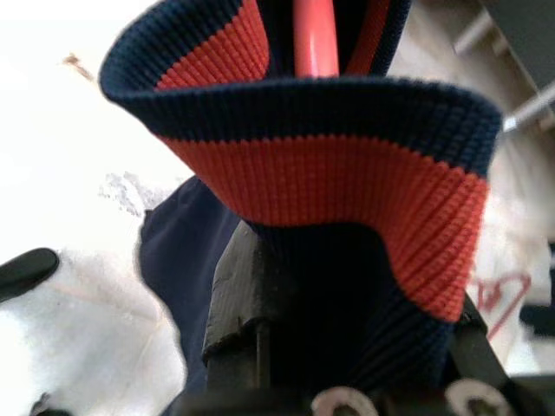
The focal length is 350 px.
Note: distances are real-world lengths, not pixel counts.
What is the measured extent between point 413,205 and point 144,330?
2.405 ft

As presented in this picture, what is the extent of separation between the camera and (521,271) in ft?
3.451

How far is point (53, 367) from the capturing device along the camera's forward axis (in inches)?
24.54

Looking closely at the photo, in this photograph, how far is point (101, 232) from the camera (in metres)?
0.739

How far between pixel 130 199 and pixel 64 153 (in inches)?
7.05

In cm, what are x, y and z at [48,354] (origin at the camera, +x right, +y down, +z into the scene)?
(-41.3, 27.2, 62.8)

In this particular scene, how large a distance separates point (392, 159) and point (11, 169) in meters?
0.895

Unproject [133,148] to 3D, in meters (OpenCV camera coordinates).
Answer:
(-0.343, -0.130, 0.829)

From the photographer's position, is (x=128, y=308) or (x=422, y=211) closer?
(x=422, y=211)

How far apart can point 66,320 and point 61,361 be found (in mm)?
72

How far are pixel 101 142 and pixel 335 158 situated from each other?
869 mm

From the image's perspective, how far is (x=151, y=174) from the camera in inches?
32.24

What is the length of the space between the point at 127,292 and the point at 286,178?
2.416ft

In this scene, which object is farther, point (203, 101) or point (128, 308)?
point (128, 308)

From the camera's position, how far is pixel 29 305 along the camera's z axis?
64.9 centimetres

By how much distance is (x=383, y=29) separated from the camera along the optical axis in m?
0.096

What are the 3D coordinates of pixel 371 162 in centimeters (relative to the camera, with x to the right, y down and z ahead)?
(1.7, -0.7, 6.3)

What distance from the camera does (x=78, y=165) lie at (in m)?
0.778

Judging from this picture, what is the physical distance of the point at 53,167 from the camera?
761mm

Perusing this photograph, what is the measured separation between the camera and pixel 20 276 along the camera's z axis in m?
0.647
